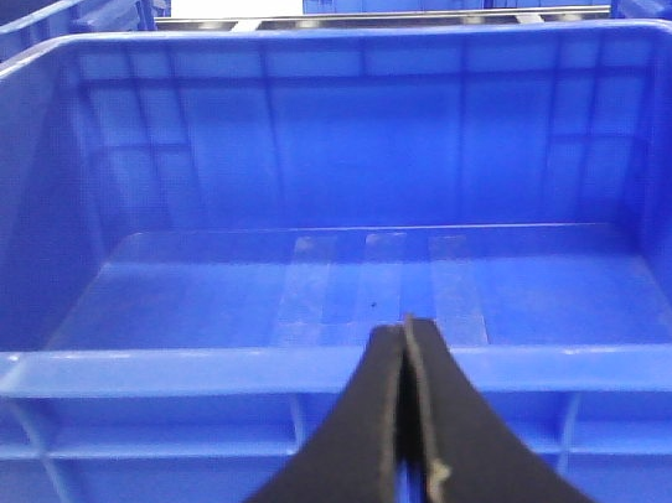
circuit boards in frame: False
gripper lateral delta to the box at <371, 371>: 0.6 centimetres to the left
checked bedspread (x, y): Checked bedspread not visible
